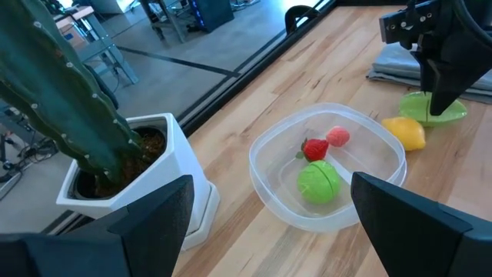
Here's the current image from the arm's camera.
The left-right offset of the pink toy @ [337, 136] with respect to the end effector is 11.8 centimetres right.
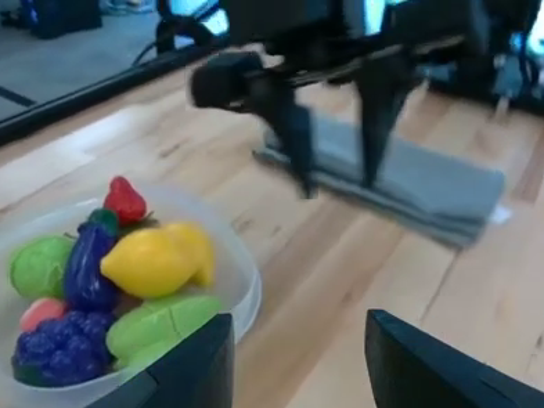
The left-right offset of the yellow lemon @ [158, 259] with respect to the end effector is 7.0 centimetres left.
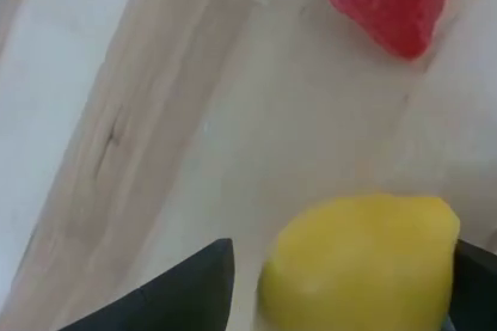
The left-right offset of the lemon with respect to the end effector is 0.2 centimetres right.
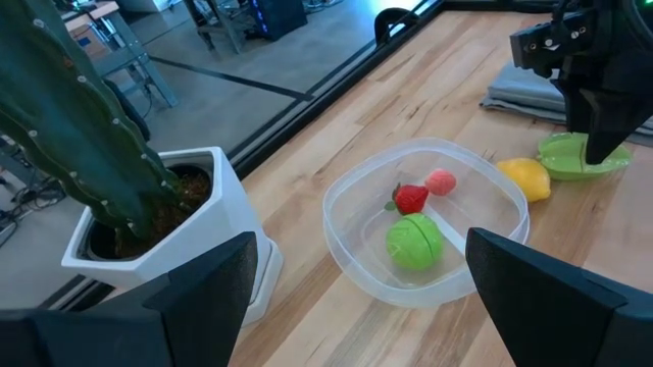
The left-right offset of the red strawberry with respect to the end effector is 7.3 centimetres right.
